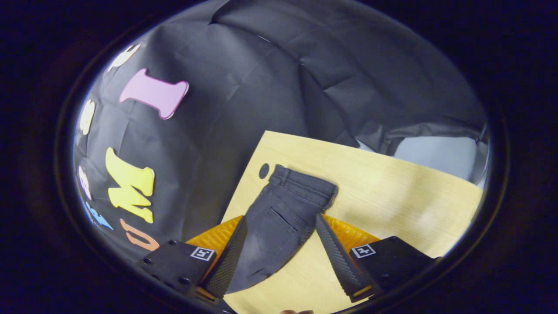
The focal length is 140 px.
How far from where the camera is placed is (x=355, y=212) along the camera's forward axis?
0.17 metres

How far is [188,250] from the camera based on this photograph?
0.06 meters

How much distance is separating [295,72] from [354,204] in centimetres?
59.8

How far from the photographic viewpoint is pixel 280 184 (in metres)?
0.30

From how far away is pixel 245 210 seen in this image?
0.43 meters

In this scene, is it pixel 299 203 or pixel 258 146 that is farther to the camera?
pixel 258 146

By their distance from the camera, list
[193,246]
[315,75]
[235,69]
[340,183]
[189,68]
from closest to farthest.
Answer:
[193,246]
[340,183]
[189,68]
[235,69]
[315,75]

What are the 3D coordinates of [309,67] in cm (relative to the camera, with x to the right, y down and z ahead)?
(13.8, -48.6, 49.9)

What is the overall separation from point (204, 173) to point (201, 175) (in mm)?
16

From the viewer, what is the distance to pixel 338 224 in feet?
0.36

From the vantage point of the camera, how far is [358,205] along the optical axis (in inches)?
6.94

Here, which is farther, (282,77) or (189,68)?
(282,77)

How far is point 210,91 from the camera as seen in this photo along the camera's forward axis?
0.40 m

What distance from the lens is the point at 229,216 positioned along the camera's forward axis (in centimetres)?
52.0

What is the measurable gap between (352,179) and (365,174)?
0.03 meters

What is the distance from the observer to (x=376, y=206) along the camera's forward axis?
0.500 ft

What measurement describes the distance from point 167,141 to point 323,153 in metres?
0.48

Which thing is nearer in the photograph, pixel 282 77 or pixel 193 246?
pixel 193 246

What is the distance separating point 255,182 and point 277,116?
31.9cm

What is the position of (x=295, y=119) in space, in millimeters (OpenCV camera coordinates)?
(70, -204, 584)

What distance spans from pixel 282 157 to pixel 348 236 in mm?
312

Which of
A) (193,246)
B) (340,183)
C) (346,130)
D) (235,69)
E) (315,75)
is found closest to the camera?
(193,246)

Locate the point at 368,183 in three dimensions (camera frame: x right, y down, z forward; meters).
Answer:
(0.133, 0.040, 0.177)
